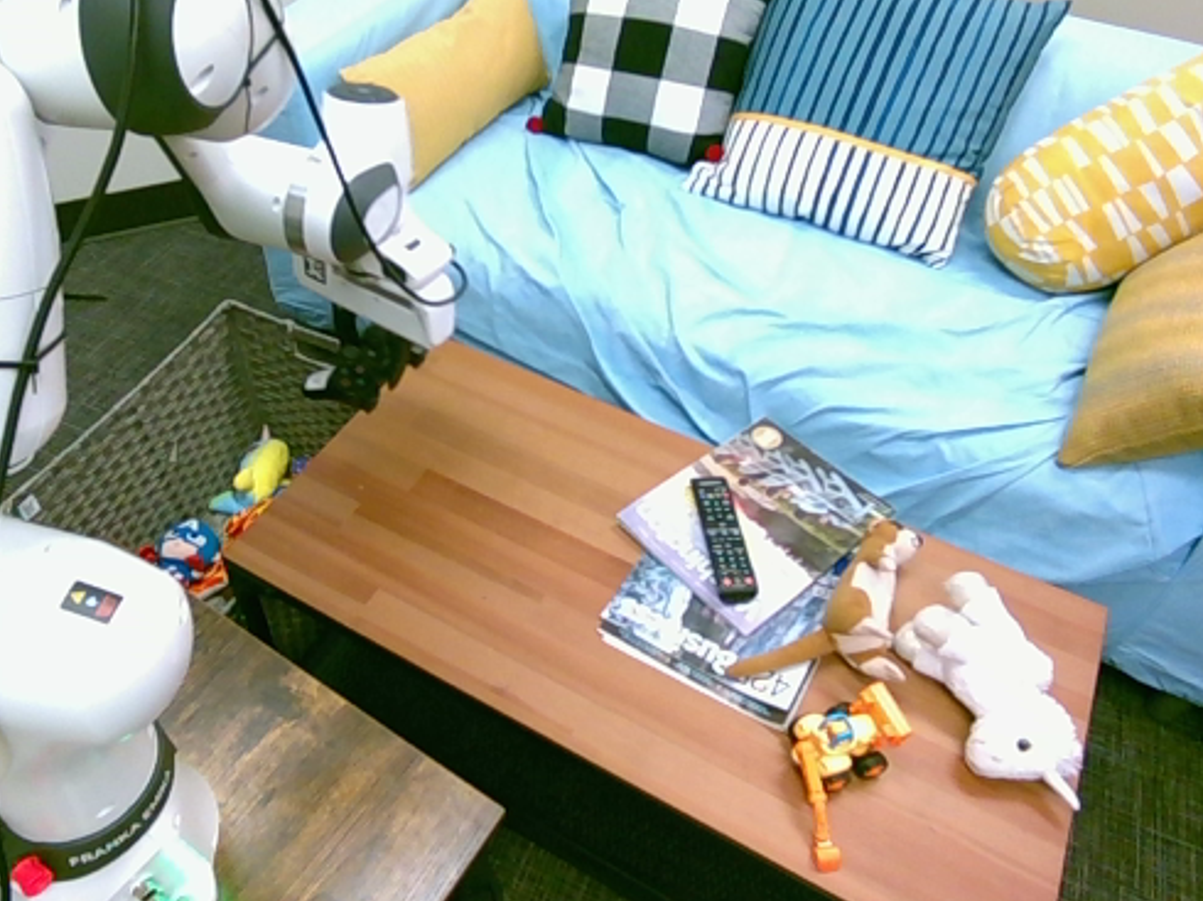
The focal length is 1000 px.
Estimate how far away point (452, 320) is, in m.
1.052
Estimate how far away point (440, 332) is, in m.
1.041
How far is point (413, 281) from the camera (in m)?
0.990
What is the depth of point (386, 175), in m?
0.900
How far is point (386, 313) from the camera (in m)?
1.066
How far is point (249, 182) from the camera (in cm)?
88.4
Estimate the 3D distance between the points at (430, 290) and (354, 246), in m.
0.139
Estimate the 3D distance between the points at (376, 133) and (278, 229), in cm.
12.5
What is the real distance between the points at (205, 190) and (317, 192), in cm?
9.9
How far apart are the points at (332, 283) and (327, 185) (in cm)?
22.8
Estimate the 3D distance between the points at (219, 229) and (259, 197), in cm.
5.7
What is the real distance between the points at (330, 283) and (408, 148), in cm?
20.3
